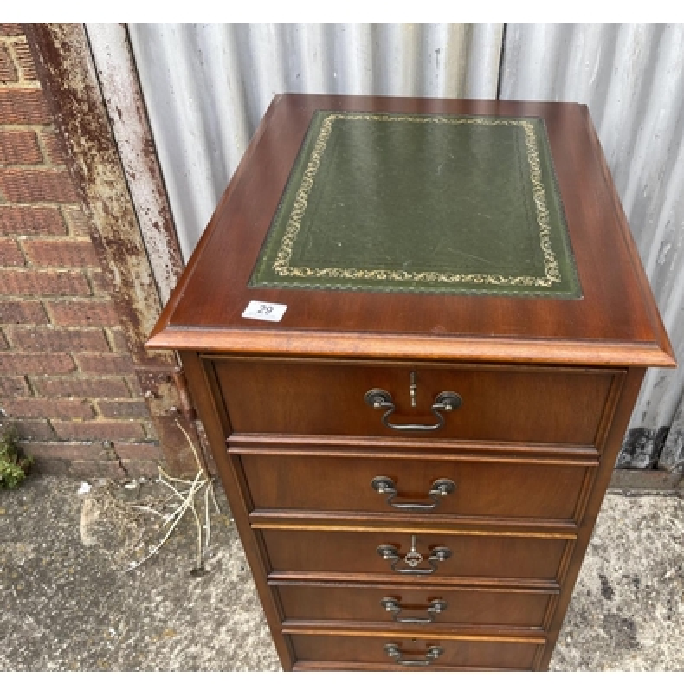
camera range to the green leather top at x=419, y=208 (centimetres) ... 116
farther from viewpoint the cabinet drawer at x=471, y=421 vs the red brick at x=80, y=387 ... red brick
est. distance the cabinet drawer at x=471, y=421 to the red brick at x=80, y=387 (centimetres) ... 100
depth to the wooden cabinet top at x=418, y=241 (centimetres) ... 111
